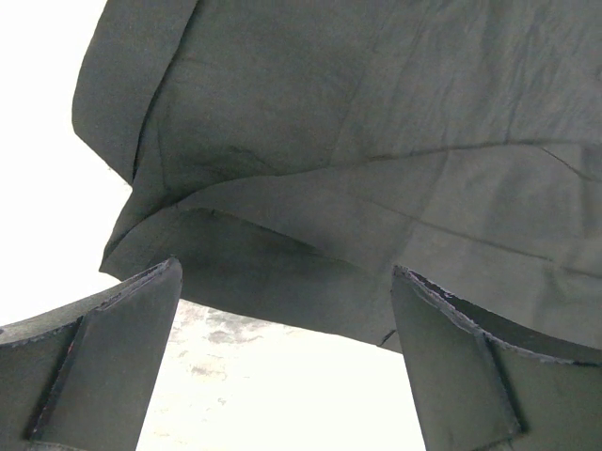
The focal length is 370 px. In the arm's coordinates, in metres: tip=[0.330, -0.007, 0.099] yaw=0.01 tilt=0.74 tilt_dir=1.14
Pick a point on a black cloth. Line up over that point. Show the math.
Black cloth: pixel (304, 147)
Where the gripper would land: (241, 228)
Error right in the image ≈ 0.040 m
Error up in the image ≈ 0.048 m
Image right, in the arm's axes = (cos(yaw), sin(yaw)) = (cos(0.01), sin(0.01)) = (1.000, 0.010)
Image up, in the arm's axes = (-sin(yaw), cos(yaw)) = (-0.010, 1.000)
Move = error right · image right + error up · image up = 0.040 · (1.000, 0.010) + 0.048 · (-0.010, 1.000) = (0.040, 0.048) m
Target = tip + move = (0.330, -0.007) + (0.040, 0.048) = (0.370, 0.041) m
Length of the move = √(0.040² + 0.048²) = 0.062 m
Already lined up (within 0.02 m)? 0.062 ≥ 0.02, so no
